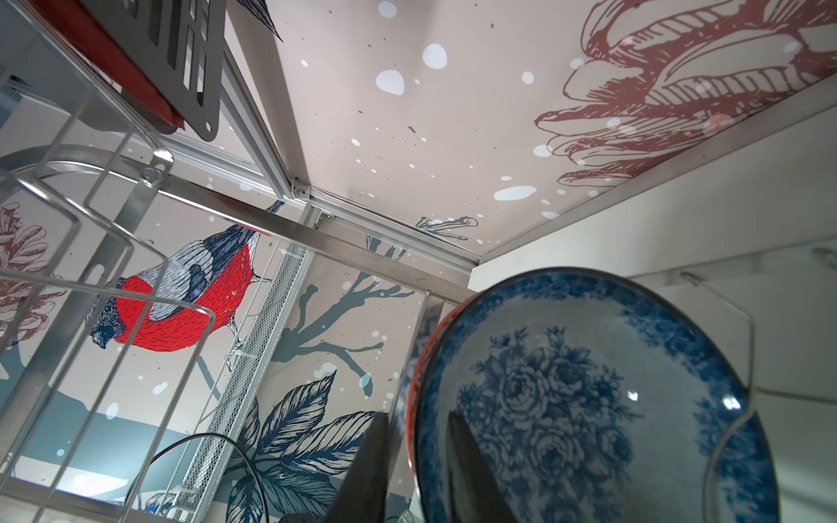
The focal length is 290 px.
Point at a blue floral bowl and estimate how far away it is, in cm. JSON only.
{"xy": [597, 395], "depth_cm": 14.1}
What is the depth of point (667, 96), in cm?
21.8
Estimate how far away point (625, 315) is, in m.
0.12
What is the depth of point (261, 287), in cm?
59.1
